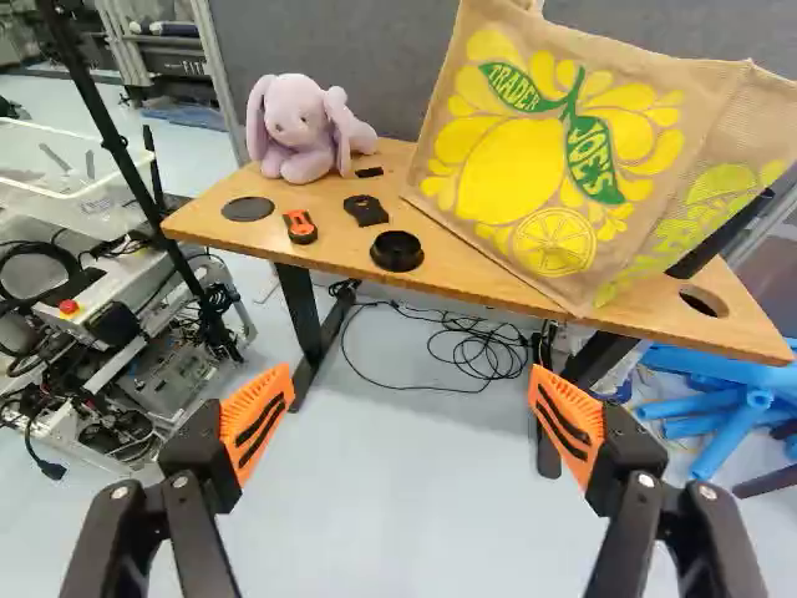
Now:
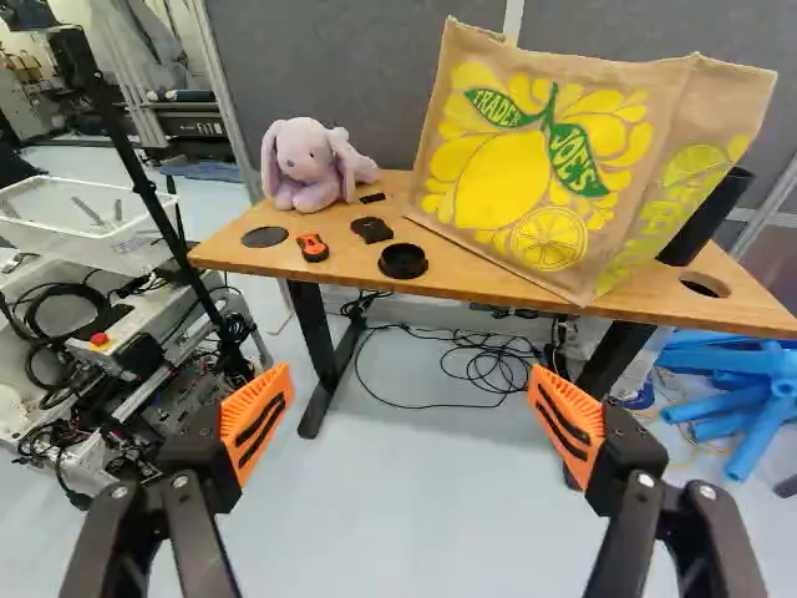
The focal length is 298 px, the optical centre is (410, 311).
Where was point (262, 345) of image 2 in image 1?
[245, 315]
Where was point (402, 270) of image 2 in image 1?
[395, 262]
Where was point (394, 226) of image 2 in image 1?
[390, 208]
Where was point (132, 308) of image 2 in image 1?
[104, 272]
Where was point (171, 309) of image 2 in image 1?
[146, 276]
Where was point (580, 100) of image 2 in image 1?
[608, 91]
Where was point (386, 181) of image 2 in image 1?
[385, 152]
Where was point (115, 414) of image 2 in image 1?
[88, 384]
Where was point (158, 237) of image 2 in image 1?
[132, 198]
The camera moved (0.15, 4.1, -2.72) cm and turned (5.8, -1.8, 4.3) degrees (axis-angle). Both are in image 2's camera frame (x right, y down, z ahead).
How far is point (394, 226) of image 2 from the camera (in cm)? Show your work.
In image 1: (390, 208)
Lens distortion: small
Corrected for the turn = (390, 208) rotated by (-5.8, 1.8, -4.3) degrees = (394, 242)
Shift in y = 242 - 226 = 16 px
Pixels from centre = 242 - 311 = -69 px
Depth = (focal length * move down - pixels from centre * move ahead) / shift = (298 * 4.1 - (-69) * (-2.72)) / 16 = (1221.8 - 187.68) / 16 = 1034.12 / 16 = 64.6 cm
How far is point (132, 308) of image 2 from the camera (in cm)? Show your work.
In image 1: (104, 272)
Lens distortion: too large to triangulate
Depth by eye ≈ 72.1 cm
